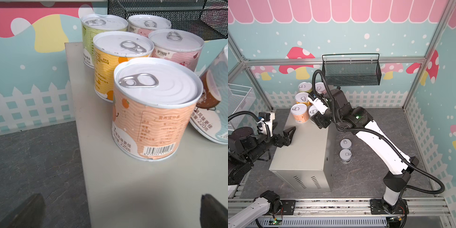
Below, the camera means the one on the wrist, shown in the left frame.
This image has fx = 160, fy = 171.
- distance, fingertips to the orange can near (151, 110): 61mm
